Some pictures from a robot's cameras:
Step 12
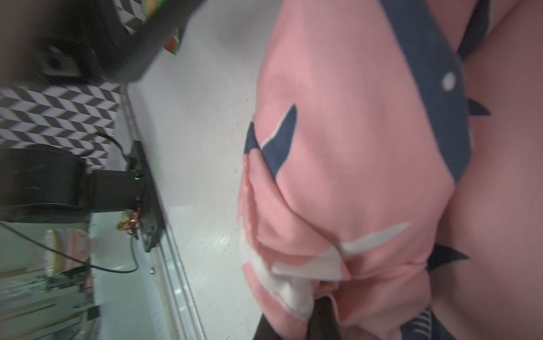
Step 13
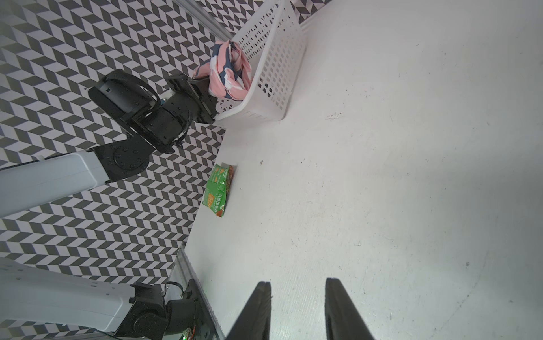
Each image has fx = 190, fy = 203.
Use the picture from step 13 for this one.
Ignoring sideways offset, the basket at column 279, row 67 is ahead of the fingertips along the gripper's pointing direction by thirty-six centimetres.
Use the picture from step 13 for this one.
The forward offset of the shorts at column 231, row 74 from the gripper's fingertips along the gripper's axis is thirty-five centimetres.
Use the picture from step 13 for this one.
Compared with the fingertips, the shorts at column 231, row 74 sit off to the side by ten centimetres to the left.
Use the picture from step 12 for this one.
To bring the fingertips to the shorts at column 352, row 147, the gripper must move two centimetres to the right, seven centimetres up and one centimetre back.
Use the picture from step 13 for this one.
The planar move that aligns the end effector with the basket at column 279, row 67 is zero centimetres to the left and ten centimetres up.
